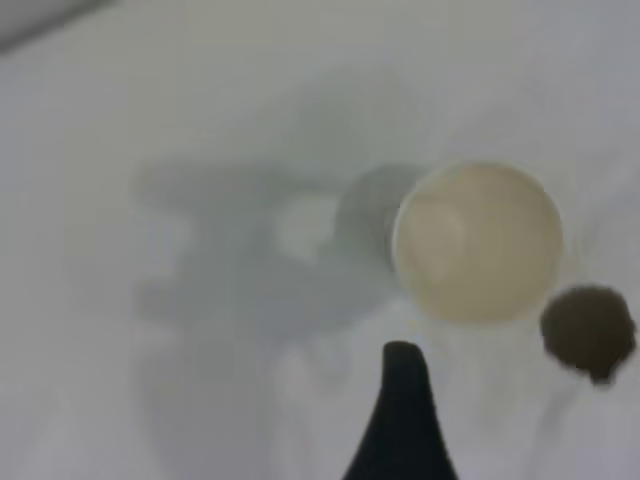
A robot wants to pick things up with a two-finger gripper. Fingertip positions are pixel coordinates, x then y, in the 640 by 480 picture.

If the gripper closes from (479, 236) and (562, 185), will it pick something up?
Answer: Yes

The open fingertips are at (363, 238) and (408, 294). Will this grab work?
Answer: No

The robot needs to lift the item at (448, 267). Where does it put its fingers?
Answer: [[453, 241], [514, 324]]

